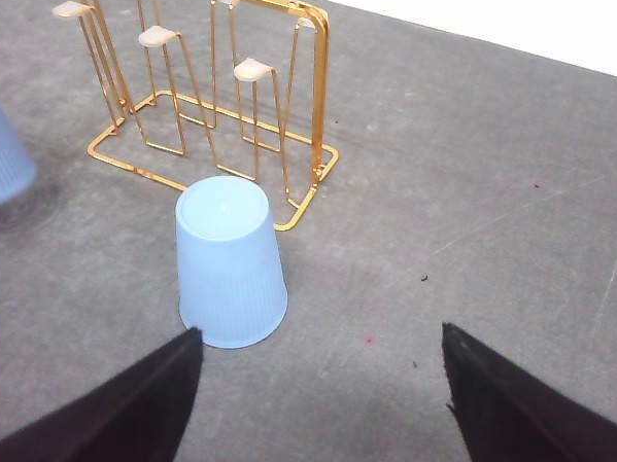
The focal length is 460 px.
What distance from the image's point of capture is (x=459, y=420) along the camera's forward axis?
0.368ft

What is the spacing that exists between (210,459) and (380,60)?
0.518 meters

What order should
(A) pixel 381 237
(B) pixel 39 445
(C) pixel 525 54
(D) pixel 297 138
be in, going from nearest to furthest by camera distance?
(B) pixel 39 445 < (A) pixel 381 237 < (D) pixel 297 138 < (C) pixel 525 54

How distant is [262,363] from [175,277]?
0.342 ft

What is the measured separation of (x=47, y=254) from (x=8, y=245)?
0.036 m

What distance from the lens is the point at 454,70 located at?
0.611 m

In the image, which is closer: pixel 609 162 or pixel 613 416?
pixel 613 416

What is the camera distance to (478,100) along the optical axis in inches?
22.39

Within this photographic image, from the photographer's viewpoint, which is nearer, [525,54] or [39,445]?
[39,445]

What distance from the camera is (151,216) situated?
42.3 centimetres

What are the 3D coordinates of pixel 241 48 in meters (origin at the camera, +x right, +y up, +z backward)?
(-0.088, 0.241, -0.621)

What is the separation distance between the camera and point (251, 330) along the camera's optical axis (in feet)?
1.096

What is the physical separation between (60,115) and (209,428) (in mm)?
380

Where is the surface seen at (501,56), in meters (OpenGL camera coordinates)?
(0.268, 0.244, -0.643)

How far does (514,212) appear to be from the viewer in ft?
1.467

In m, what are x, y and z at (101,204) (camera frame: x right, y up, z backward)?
(-0.187, 0.024, -0.430)

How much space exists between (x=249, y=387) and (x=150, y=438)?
241mm

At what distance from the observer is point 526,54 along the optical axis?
2.129ft

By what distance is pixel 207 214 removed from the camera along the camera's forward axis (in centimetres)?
28.6

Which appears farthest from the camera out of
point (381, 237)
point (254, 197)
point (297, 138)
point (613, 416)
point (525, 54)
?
point (525, 54)

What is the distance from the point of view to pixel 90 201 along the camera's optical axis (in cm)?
43.2

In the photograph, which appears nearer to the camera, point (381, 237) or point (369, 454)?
point (369, 454)

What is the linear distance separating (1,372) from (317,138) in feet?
0.961
